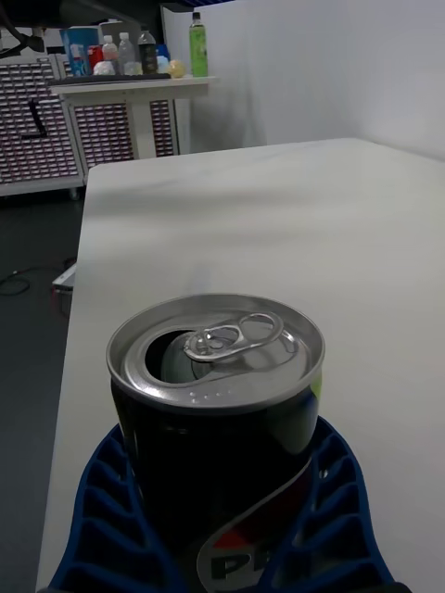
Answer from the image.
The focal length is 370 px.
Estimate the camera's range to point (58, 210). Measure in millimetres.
2948 mm
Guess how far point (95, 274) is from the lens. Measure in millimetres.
337 mm
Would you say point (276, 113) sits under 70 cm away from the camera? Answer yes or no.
No
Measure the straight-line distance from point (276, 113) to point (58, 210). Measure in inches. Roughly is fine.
90 in
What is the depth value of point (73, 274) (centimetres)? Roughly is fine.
195 cm
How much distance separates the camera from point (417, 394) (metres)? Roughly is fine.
0.20 m
